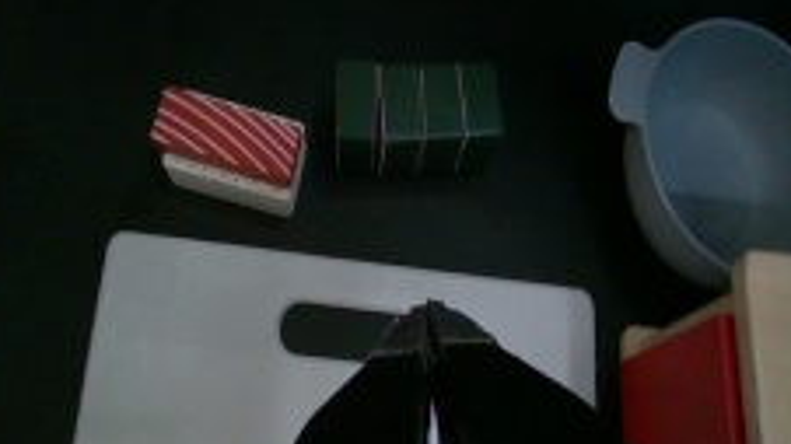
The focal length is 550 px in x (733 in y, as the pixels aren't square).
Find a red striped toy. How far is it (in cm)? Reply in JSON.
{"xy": [232, 141], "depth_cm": 30.3}
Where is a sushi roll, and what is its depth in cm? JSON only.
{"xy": [418, 117], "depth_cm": 31.0}
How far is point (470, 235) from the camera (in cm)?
32.9
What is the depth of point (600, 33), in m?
0.372
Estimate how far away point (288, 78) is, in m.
0.351
